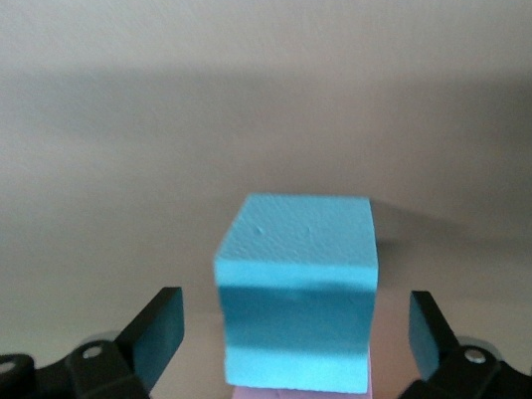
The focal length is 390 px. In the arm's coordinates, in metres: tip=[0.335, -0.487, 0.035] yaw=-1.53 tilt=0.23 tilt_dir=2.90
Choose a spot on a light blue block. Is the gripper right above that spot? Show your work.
Light blue block: pixel (299, 293)
Where the gripper would land: (297, 310)
Offset right in the image ≈ 0.005 m
Offset up in the image ≈ 0.022 m
Image right, in the arm's axes = (cos(yaw), sin(yaw)) = (cos(-1.53), sin(-1.53)) = (0.041, -0.999)
Image up, in the arm's axes = (-sin(yaw), cos(yaw)) = (0.999, 0.041)
Move = offset right · image right + offset up · image up = 0.005 · (0.041, -0.999) + 0.022 · (0.999, 0.041) = (0.022, -0.004) m
New position = tip + move = (0.335, -0.487) + (0.022, -0.004) = (0.357, -0.491) m
Length of the move = √(0.022² + (-0.004)²) = 0.022 m
Lined up (within 0.02 m)? 0.022 ≥ 0.02, so no
